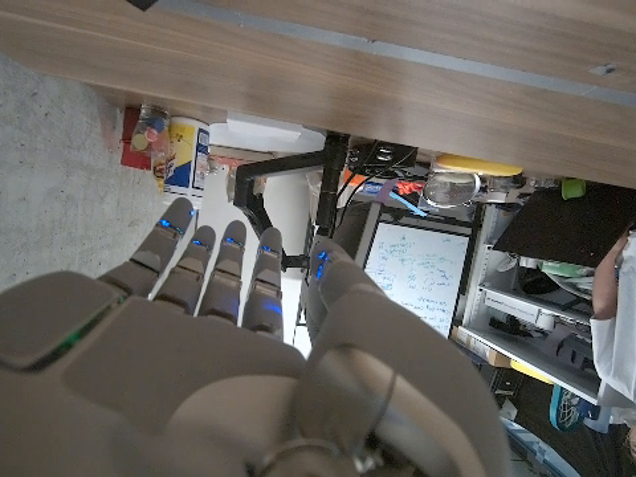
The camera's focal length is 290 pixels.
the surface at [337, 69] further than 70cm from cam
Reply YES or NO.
NO
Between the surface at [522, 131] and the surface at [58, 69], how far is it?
approximately 66.1cm
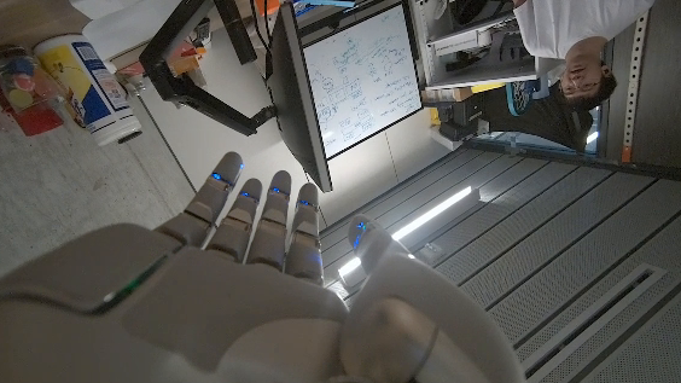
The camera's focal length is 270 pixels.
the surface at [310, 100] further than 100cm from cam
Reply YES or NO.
NO
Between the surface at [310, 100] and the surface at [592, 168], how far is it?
approximately 243.7cm
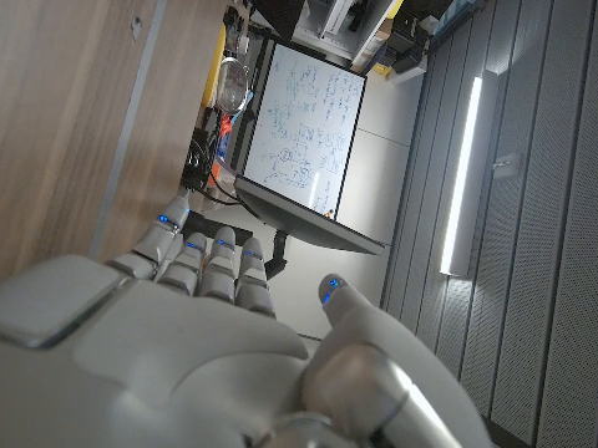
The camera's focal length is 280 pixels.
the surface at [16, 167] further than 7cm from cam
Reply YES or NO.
YES
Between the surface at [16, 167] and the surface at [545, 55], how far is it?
approximately 232.1cm
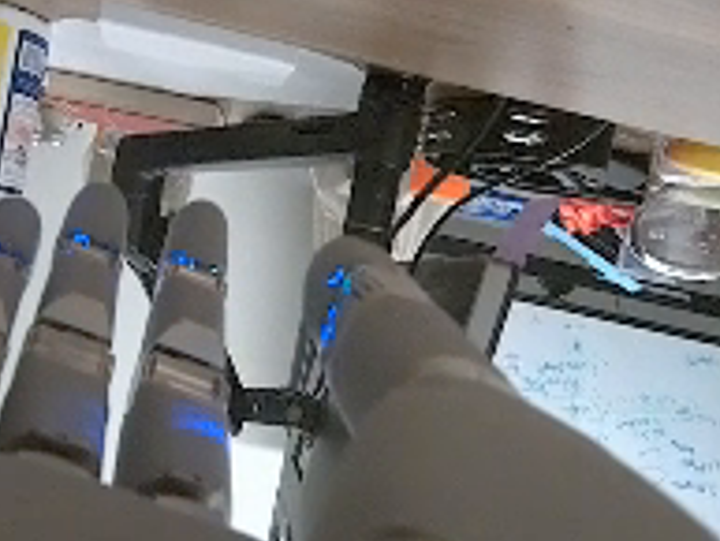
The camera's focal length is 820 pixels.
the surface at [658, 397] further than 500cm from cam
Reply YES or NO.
NO
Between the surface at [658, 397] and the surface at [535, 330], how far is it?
approximately 37.1cm
